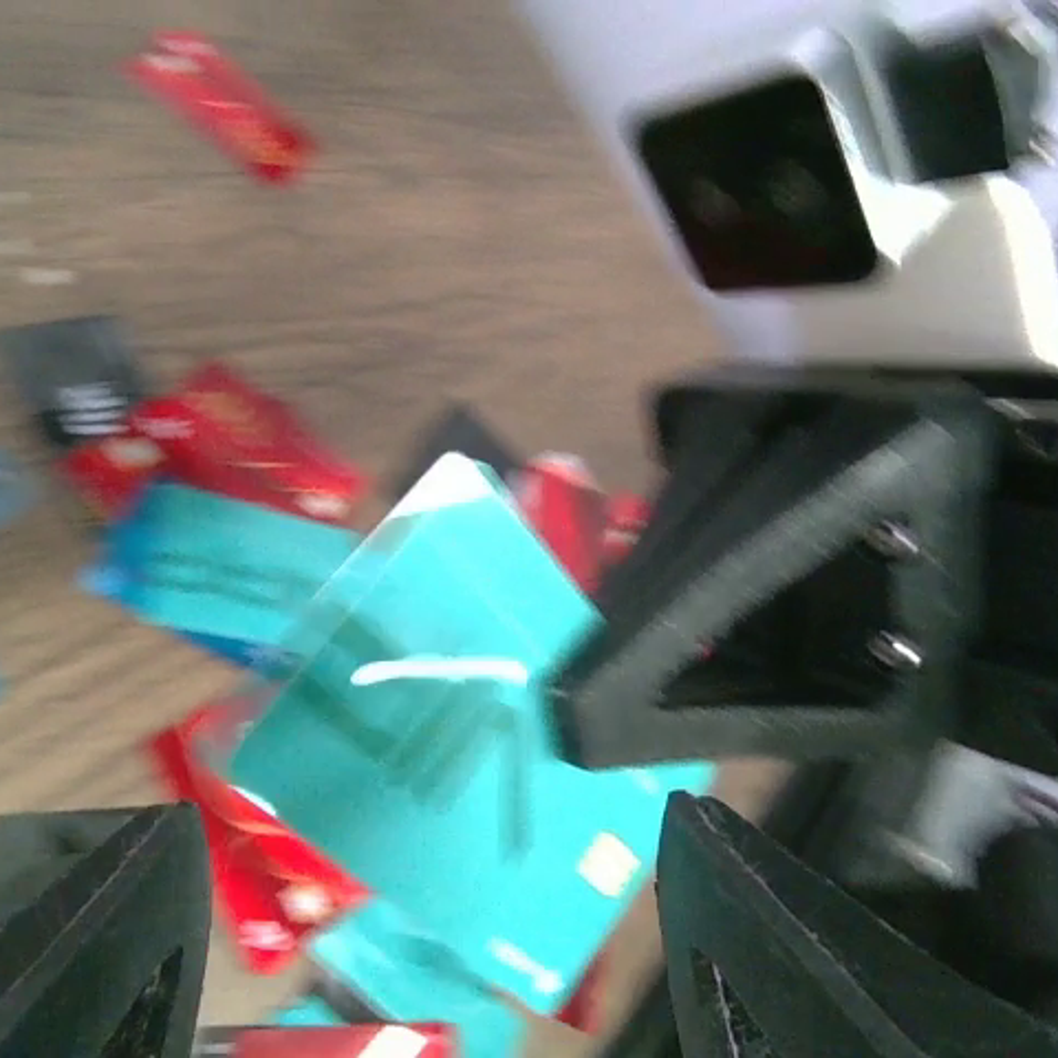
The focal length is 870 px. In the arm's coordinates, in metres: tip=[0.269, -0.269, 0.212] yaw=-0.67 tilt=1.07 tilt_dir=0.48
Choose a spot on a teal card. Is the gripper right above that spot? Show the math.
Teal card: pixel (422, 752)
Going straight down, the gripper lands at: (317, 877)
Offset right in the picture: about 0.011 m
Offset up in the picture: about 0.017 m
Picture right, in the arm's axes = (cos(yaw), sin(yaw)) = (cos(-0.67), sin(-0.67)) = (0.784, -0.621)
Picture up, in the arm's axes = (-sin(yaw), cos(yaw)) = (0.621, 0.784)
Move = offset right * picture right + offset up * picture up = 0.011 * (0.784, -0.621) + 0.017 * (0.621, 0.784) = (0.019, 0.006) m
New position = tip + move = (0.269, -0.269) + (0.019, 0.006) = (0.288, -0.263) m
Distance to move = sqrt(0.019^2 + 0.006^2) = 0.01992 m
Lined up (within 0.02 m)? 0.01992 < 0.02, so yes
